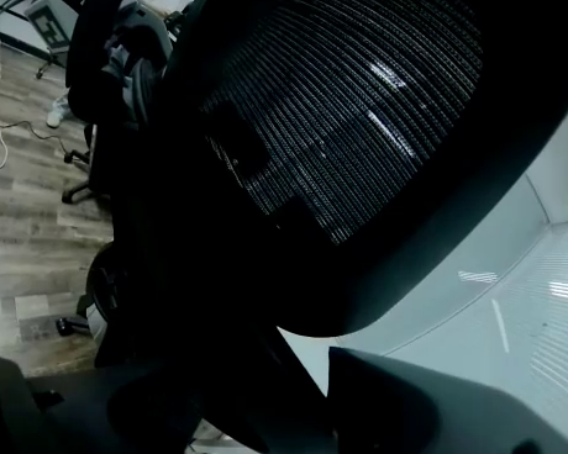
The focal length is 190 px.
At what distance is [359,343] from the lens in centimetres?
89.4

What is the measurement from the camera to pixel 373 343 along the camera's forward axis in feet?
2.861

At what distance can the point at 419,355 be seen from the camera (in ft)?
2.304

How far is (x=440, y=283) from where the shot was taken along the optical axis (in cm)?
83.0

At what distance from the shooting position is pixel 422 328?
0.806 metres

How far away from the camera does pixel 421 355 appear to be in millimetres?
694

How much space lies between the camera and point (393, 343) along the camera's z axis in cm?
83.8
